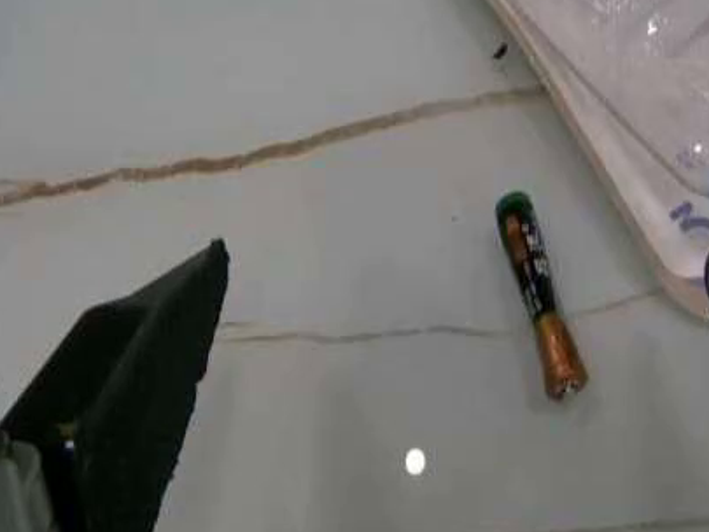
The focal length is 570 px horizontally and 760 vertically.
Depth reading at the small battery at column 534, row 294 in m?
0.145
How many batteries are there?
There is one battery.
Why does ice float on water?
Ice floats because it is less dense than liquid water.
Tell me if the spot at column 67, row 293 is nearer to the camera than 0.4 meters. (yes/no)
yes
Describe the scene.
A glossy white surface with brown marble-like veins fills most of the view, and a black and copper-coloured object with a green end lies on it. A dark gripper finger reaches in from the lower left. At the upper right is the edge of a white tray with clear, shiny plastic on it.
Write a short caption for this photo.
Gripper near a battery on a marbled surface
